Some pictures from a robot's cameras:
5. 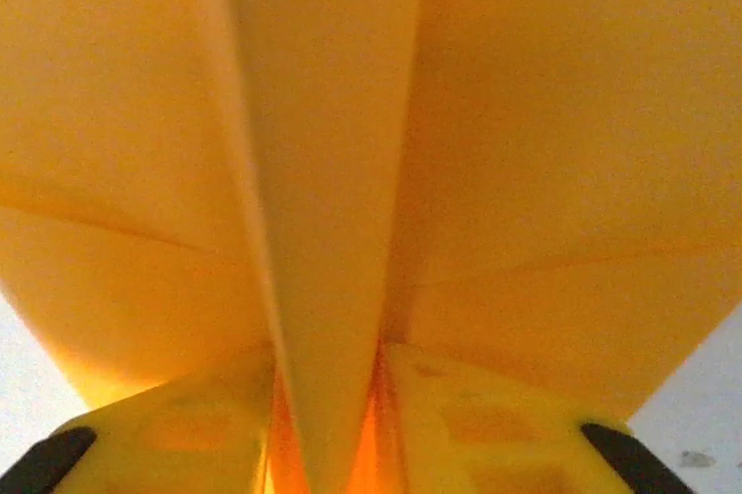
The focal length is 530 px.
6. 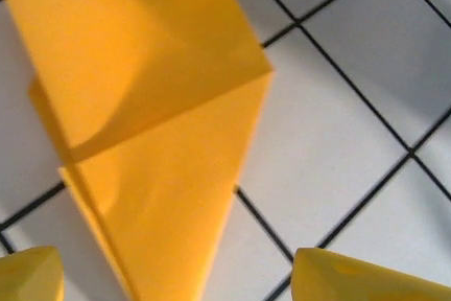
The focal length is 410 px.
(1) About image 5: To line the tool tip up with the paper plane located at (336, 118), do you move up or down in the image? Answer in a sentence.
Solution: The gripper should go up.
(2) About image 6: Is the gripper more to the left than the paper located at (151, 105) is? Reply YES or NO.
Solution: NO
